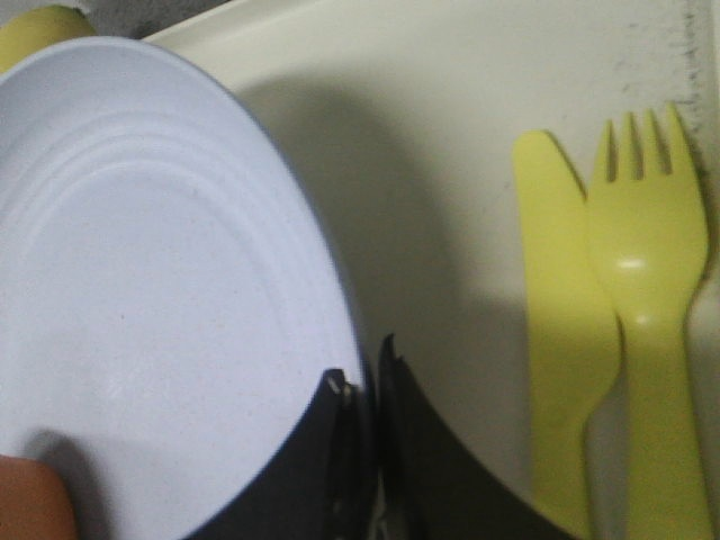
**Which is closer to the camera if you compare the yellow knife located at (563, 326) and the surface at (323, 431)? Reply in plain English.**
The nearer to the camera, of the yellow knife located at (563, 326) and the surface at (323, 431), is the surface at (323, 431).

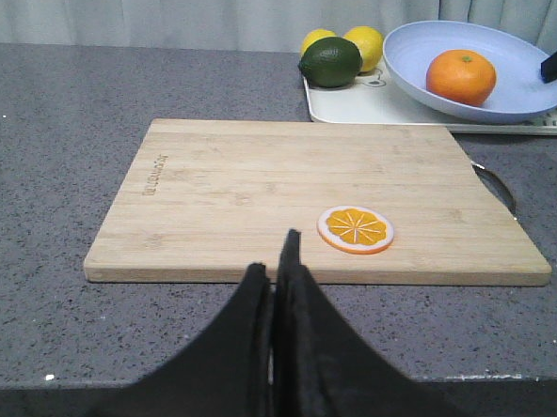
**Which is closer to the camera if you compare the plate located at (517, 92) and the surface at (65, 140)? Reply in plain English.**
The nearer to the camera, of the plate located at (517, 92) and the surface at (65, 140), is the surface at (65, 140).

